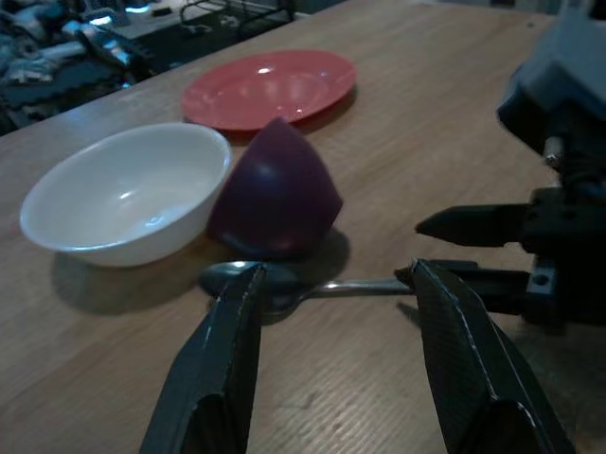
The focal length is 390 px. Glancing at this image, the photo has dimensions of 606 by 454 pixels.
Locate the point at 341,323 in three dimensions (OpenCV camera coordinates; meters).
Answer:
(0.021, 0.058, 0.227)

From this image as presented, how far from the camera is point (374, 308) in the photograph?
232 mm

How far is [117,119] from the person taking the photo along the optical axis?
0.480m

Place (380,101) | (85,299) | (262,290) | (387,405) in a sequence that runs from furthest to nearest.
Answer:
(380,101) → (85,299) → (387,405) → (262,290)

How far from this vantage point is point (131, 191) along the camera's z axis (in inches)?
12.90

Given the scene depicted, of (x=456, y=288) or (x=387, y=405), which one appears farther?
(x=387, y=405)

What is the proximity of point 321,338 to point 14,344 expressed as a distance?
0.635 feet

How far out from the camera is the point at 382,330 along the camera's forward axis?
222mm

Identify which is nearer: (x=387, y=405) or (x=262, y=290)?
(x=262, y=290)

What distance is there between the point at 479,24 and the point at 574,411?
1.835ft

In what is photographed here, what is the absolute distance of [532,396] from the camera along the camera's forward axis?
0.065 metres

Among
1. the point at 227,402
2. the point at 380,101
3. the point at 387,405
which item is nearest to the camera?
the point at 227,402

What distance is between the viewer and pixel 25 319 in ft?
0.844

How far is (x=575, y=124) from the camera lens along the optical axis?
0.452 ft

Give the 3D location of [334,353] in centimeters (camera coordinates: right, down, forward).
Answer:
(1.6, 7.1, 21.5)

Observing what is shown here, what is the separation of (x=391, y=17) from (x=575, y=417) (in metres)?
0.634

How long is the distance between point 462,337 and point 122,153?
32.8cm

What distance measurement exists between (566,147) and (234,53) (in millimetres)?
560

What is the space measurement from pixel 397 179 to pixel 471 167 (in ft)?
0.200

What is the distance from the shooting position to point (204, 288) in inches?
9.57

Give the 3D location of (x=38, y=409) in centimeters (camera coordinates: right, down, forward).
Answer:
(-14.5, 10.0, 21.0)

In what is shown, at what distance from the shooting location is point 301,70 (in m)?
0.499

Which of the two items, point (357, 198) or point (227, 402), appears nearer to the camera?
point (227, 402)
